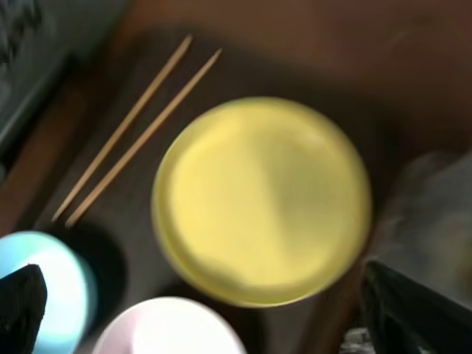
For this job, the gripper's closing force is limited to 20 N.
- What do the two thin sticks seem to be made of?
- The two thin sticks seem to be made of wood or bamboo.
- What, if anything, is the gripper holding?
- The gripper does not appear to be holding anything.
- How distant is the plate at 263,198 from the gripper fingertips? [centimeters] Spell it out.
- twenty-two centimetres
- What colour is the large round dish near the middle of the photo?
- The large round dish is yellow.
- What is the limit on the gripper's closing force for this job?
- The closing force is limited to 20 N.
